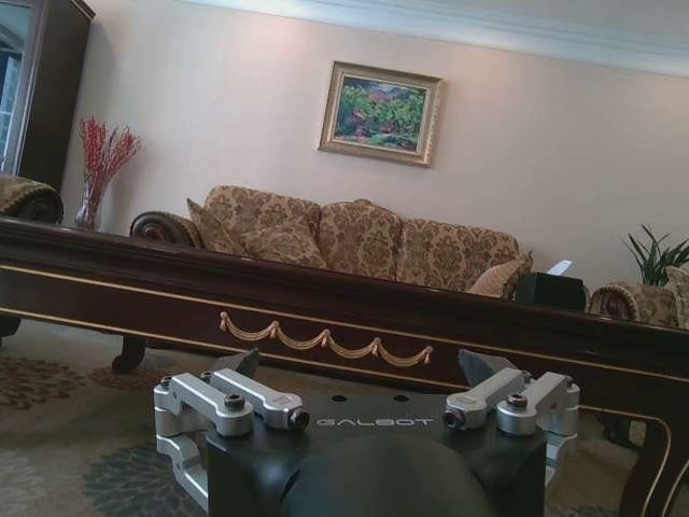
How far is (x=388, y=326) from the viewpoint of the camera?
0.890m

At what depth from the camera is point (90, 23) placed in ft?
10.055

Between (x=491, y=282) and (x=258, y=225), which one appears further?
(x=258, y=225)

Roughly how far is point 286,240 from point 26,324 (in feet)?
4.516

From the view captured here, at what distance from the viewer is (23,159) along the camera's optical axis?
2649 mm

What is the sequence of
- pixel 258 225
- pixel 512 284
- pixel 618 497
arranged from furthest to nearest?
1. pixel 258 225
2. pixel 512 284
3. pixel 618 497

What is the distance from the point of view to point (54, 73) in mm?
2779

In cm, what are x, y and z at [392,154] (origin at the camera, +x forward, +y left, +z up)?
(300.6, -37.7, 76.2)

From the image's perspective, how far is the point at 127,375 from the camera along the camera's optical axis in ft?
5.152

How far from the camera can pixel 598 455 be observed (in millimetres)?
1532

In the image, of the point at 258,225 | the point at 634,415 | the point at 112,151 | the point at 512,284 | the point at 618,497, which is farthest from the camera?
the point at 112,151

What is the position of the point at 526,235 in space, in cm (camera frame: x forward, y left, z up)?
(297.9, -133.0, 18.4)

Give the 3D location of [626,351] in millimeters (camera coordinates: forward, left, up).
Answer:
(882, -605, -191)

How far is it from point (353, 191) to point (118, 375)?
1.954m

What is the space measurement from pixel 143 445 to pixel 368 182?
2318 mm

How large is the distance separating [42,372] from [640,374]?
177.3 cm

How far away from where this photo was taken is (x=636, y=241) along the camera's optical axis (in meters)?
2.932

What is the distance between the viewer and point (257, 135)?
303.1 cm

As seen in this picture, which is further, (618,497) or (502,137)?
(502,137)

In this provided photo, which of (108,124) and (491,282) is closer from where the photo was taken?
(491,282)

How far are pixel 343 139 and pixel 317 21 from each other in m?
0.907

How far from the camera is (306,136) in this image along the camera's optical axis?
3.027 metres

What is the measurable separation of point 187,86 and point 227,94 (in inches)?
11.74
